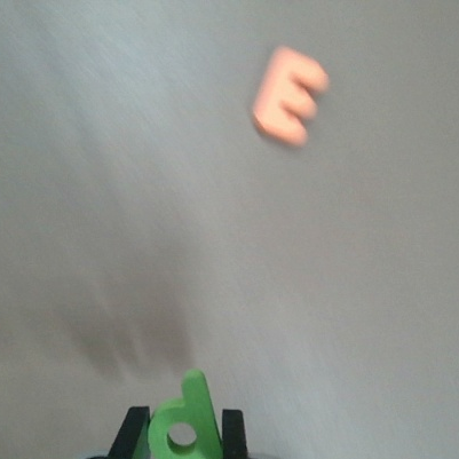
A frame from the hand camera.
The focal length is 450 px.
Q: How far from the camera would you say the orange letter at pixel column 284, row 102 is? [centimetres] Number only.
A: 18.2
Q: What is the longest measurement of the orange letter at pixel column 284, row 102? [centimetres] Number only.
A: 3.4
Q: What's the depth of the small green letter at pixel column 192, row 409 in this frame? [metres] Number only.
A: 0.138
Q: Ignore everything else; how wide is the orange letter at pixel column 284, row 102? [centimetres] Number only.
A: 2.4
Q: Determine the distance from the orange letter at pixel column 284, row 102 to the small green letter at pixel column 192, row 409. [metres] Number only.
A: 0.126
